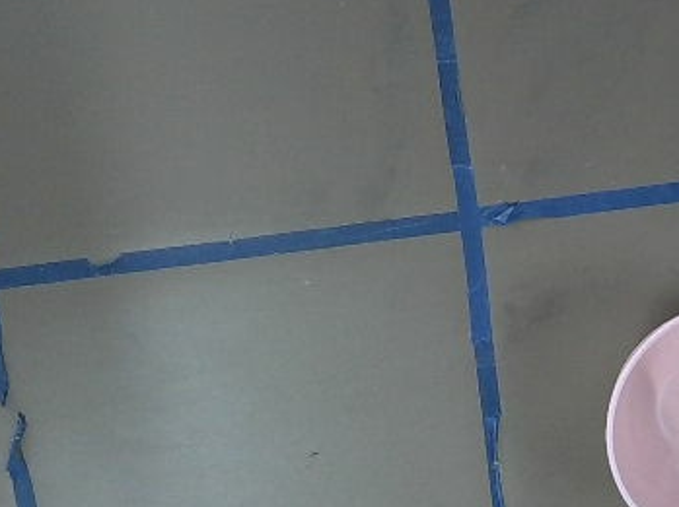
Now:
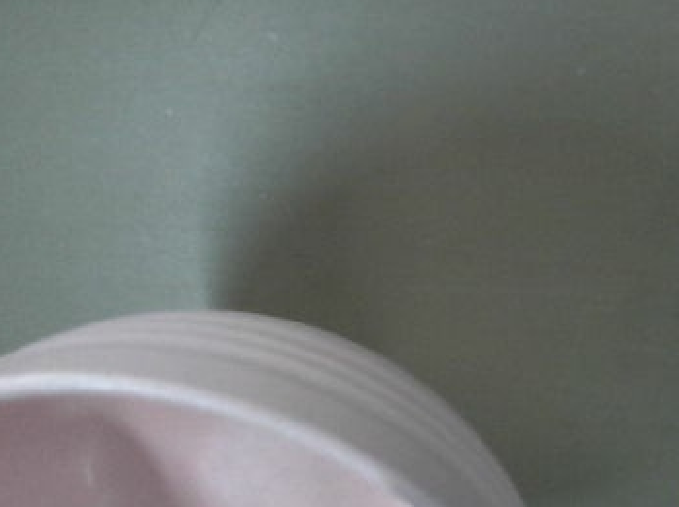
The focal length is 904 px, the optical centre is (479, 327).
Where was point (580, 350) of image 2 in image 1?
[432, 393]
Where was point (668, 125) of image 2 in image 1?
[453, 299]
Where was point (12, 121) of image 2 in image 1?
[191, 324]
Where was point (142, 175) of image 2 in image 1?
[247, 341]
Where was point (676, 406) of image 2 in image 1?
[473, 412]
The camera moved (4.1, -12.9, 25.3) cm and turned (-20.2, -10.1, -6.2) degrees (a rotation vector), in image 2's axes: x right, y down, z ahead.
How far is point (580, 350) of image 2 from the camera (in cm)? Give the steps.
Match in image 1: (432, 393)
Lens distortion: small
Corrected for the turn = (432, 393) rotated by (20.2, 10.1, 6.2) degrees = (605, 70)
Shift in y = 70 - 350 = -280 px
Pixels from centre = 70 - 327 = -257 px
Depth = (focal length * move down - pixels from centre * move ahead) / shift = (904 * (-12.9) - (-257) * 25.3) / (-280) = (-11661.6 - (-6502.1)) / (-280) = -5159.5 / (-280) = 18.4 cm
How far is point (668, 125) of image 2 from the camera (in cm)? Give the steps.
Match in image 1: (453, 299)
Lens distortion: small
Corrected for the turn = (453, 299) rotated by (20.2, 10.1, 6.2) degrees = (641, -34)
Shift in y = -34 - 125 = -159 px
Pixels from centre = -34 - 327 = -361 px
Depth = (focal length * move down - pixels from centre * move ahead) / shift = (904 * (-12.9) - (-361) * 25.3) / (-159) = (-11661.6 - (-9133.3)) / (-159) = -2528.3 / (-159) = 15.9 cm
